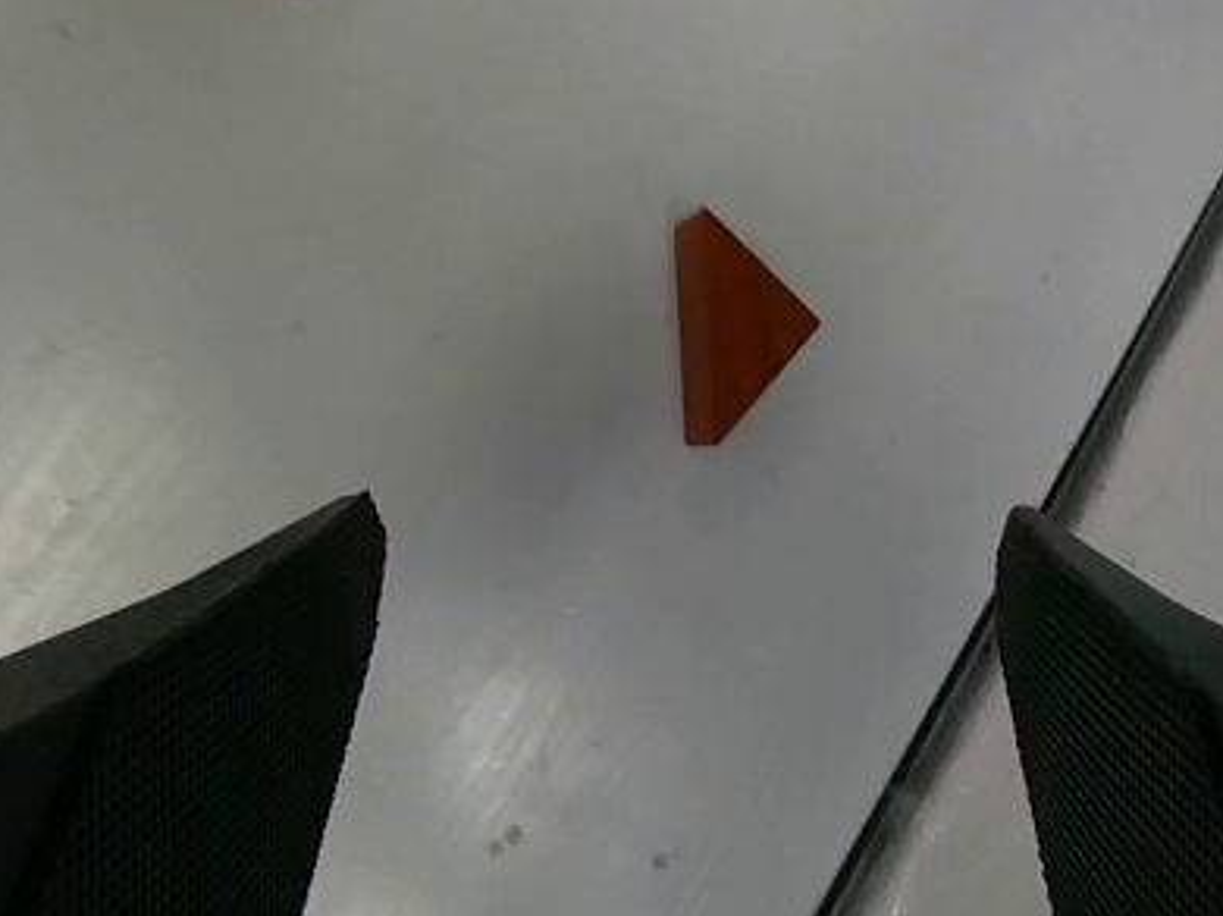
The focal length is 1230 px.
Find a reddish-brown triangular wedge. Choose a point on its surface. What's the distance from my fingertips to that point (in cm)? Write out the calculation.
Where the fingertips would meet: at (680, 524), depth ~ 14.9 cm
Reddish-brown triangular wedge: at (744, 324), depth ~ 30.5 cm
Ahead = object depth - fingertip depth = 30.5 - 14.9 = 15.6 cm
Right of the fingertips ~ 1.0 cm
Down from the fingertips ~ -3.1 cm
Distance = sqrt(ahead**2 + right**2 + down**2) = sqrt(15.6**2 + 1.0**2 + (-3.1)**2) = 15.9 cm
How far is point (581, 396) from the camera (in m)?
0.32
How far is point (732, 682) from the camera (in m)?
0.33
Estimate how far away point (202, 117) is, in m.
0.29
